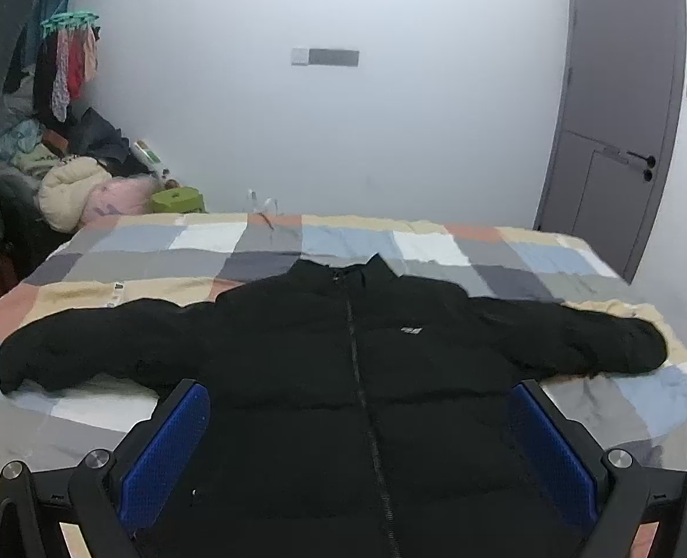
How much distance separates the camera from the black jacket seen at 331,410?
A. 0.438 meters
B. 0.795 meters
A
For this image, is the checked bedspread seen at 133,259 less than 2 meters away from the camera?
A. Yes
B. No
A
